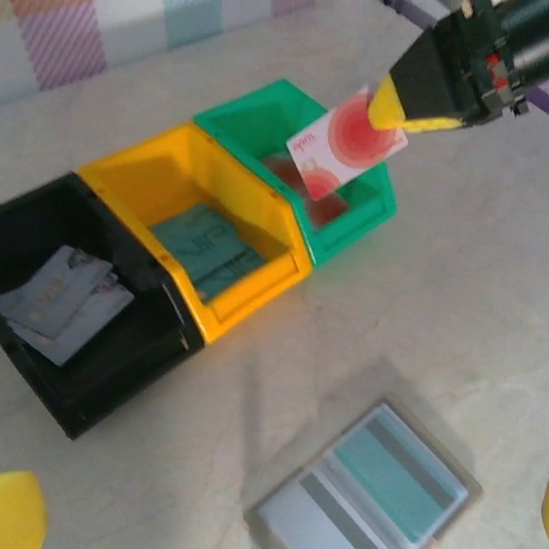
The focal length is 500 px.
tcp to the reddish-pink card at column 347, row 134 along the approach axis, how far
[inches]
12.9 in
